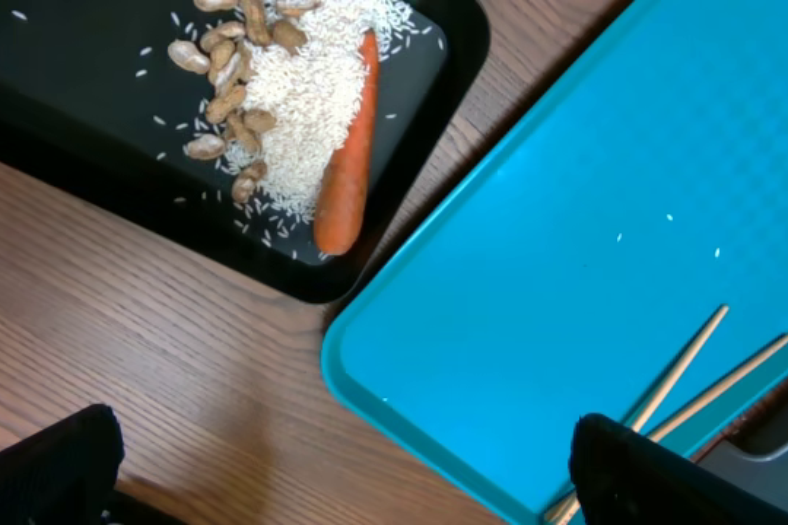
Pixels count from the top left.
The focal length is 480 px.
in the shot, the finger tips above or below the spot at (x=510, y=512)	above
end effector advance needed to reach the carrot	19.5 centimetres
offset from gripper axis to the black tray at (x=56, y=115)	left by 16.6 centimetres and up by 3.0 centimetres
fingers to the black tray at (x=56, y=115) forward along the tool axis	20.7 centimetres
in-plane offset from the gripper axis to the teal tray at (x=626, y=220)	right by 19.2 centimetres and down by 4.3 centimetres
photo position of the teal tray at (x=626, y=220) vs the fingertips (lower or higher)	higher
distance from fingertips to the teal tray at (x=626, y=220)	30.5 centimetres
